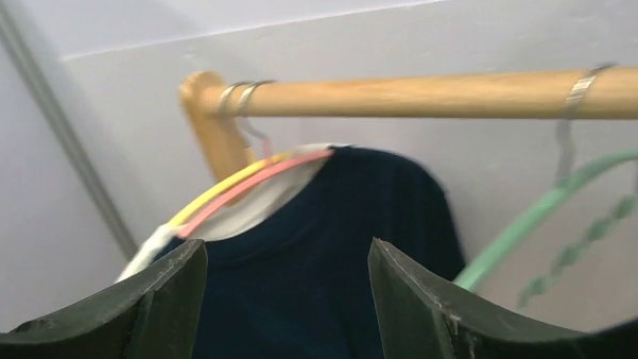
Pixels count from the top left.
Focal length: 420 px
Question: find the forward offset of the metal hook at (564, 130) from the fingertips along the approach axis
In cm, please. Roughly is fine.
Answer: 27 cm

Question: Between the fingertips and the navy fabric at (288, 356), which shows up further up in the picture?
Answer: The fingertips

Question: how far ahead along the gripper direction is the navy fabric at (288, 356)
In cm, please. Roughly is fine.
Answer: 7 cm

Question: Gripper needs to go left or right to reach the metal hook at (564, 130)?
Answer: Right

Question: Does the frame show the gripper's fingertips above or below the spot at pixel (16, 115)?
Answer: Below

